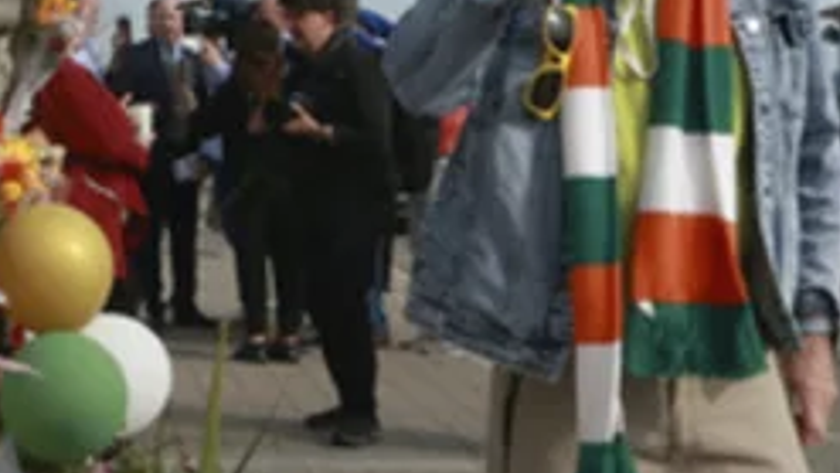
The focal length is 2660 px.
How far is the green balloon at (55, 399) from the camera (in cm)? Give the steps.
Edges: (63, 331), (63, 466)
Real size ≈ 23.2 cm
Size in pixels = 466 - 331 = 135 px
Depth = focal length * real size / size in pixels = 2660 * 23.2 / 135 = 457.1 cm
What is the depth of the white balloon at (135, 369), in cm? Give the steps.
Edges: (102, 312), (148, 429)
Real size ≈ 23.0 cm
Size in pixels = sqrt((148 - 102)^2 + (429 - 312)^2) = 126 px
Depth = focal length * real size / size in pixels = 2660 * 23.0 / 126 = 485.6 cm
